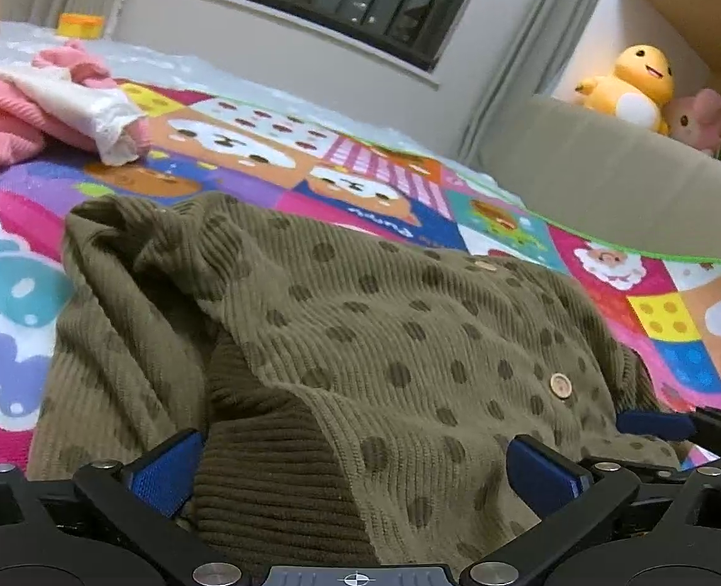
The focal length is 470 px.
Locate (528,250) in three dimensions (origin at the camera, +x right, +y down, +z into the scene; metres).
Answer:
(0.246, -0.064, 0.658)

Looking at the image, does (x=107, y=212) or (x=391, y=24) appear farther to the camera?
(x=391, y=24)

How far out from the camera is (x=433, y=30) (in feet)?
6.597

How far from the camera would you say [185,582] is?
5.4 centimetres

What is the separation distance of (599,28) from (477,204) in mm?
1040

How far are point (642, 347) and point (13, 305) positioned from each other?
606 mm

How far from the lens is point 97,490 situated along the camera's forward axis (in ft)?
0.246

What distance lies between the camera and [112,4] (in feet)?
5.174

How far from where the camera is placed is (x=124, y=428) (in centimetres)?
13.2

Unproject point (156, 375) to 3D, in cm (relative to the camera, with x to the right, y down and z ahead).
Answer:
(-6.8, 2.7, 14.4)

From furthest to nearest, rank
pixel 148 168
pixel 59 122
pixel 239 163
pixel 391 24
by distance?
pixel 391 24 → pixel 239 163 → pixel 148 168 → pixel 59 122

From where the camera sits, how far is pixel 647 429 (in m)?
0.261

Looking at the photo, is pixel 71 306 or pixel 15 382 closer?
pixel 15 382

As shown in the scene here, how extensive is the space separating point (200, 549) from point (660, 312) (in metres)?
0.706

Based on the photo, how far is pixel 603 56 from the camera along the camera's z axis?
48.96 inches

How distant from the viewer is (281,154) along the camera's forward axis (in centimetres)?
52.4

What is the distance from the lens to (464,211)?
0.686 m

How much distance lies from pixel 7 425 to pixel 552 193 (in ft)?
3.800

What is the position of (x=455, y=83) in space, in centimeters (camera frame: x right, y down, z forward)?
(44.8, -99.7, 204.9)

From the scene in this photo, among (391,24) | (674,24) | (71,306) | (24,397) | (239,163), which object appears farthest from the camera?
(391,24)

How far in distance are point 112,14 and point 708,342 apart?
7.626ft

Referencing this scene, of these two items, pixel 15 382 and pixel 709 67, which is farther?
pixel 709 67

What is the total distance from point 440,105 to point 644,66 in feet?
3.659
